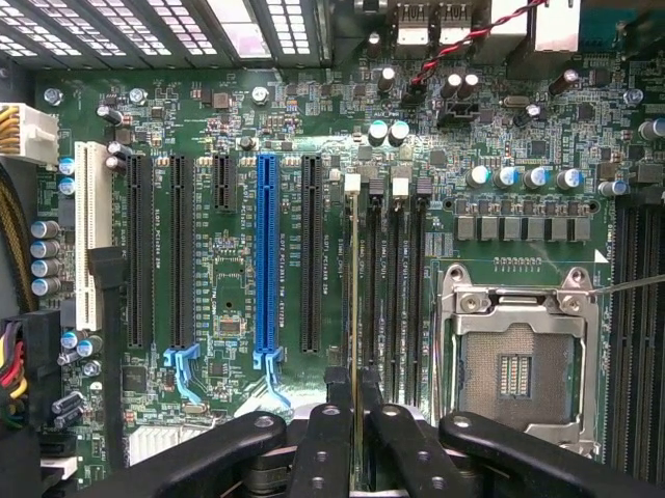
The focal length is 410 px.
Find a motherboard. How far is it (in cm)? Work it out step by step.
Pixel: (308, 222)
Endpoints: (44, 278), (613, 250)
Span in the image = √((613 − 44)² + (278 − 250)²) = 570 px
True span ≈ 26.9 cm
Distance from the camera = focal length × true span ÷ span in the image = 410 × 26.9 ÷ 570 = 19.3 cm
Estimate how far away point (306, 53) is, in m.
0.178
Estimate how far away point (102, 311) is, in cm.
18.4
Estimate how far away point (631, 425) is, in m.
0.189
